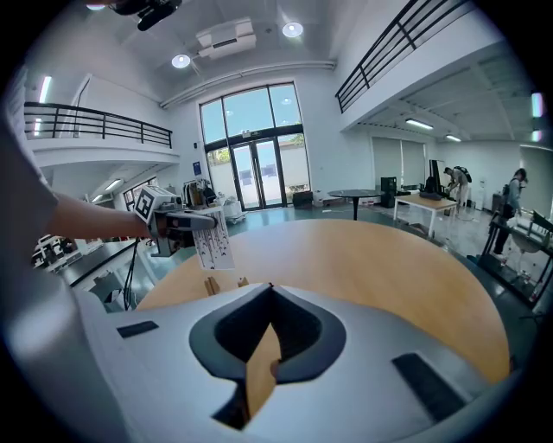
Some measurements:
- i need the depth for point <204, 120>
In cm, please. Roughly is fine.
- Roughly 351 cm.
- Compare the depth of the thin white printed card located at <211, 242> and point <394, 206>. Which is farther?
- Point <394, 206> lies farther out.
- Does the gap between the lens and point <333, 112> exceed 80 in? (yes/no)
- Yes.
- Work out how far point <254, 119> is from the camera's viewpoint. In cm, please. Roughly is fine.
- 352 cm.
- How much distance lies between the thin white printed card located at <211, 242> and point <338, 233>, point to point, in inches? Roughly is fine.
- Around 17 in.
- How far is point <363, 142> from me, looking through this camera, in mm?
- Estimated at 3316 mm.
